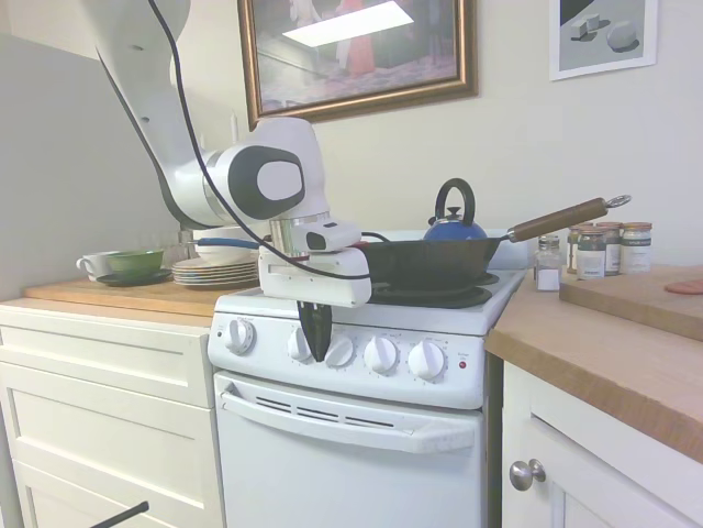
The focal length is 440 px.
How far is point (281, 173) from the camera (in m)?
0.51
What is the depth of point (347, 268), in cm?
55.2
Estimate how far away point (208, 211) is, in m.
0.52
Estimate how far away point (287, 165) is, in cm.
51.5
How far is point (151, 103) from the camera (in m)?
0.51
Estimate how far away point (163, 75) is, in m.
0.50
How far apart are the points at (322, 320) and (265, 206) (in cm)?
20.4
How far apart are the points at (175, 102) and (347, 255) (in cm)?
28.2
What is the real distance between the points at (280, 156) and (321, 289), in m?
0.19
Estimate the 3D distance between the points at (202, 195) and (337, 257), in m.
0.18
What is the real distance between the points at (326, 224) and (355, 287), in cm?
9.5
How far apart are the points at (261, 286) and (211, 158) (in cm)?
23.7
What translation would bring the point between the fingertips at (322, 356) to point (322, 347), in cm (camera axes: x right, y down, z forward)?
0.1, -1.8, -1.8
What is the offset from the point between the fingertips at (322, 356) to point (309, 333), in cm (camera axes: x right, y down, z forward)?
-1.9, -3.7, -1.1
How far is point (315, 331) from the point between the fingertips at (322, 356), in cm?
4.8
